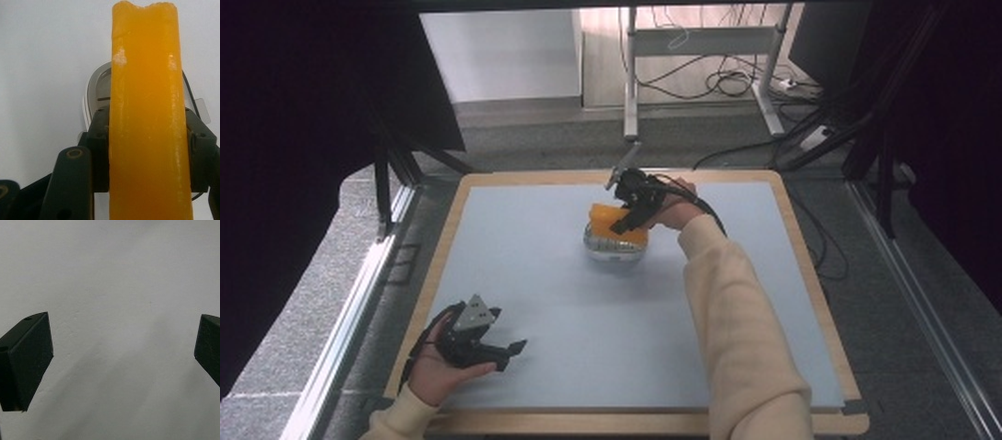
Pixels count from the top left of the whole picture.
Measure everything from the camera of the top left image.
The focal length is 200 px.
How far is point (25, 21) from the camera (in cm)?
23.1
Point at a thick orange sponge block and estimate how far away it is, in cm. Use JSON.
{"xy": [147, 114], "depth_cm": 7.7}
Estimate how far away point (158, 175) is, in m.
0.073
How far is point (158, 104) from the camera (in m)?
0.077
